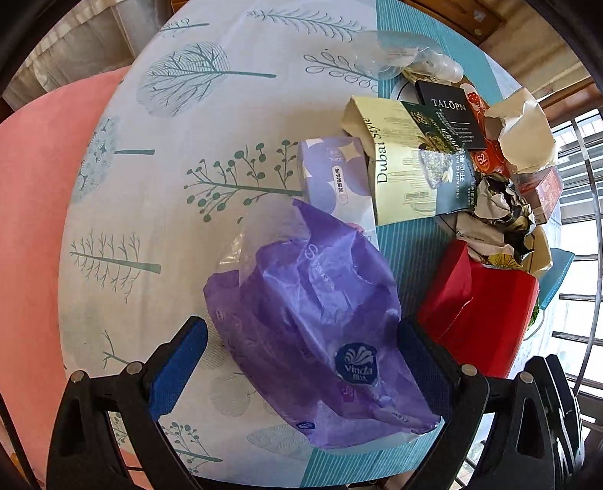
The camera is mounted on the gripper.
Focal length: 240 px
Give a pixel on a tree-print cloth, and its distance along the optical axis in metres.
[158, 178], 0.14 m
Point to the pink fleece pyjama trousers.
I can't find the pink fleece pyjama trousers in this picture.
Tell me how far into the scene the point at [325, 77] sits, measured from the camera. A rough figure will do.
0.16 m
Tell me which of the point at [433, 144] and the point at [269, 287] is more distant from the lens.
The point at [433, 144]
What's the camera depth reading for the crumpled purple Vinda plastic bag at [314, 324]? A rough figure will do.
0.09 m
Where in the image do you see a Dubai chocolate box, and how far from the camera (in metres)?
[411, 163], 0.12 m
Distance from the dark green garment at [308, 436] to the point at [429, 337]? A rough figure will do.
This image doesn't seem to have a dark green garment in it.
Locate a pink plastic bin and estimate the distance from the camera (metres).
I can't answer that: there isn't a pink plastic bin in the photo.
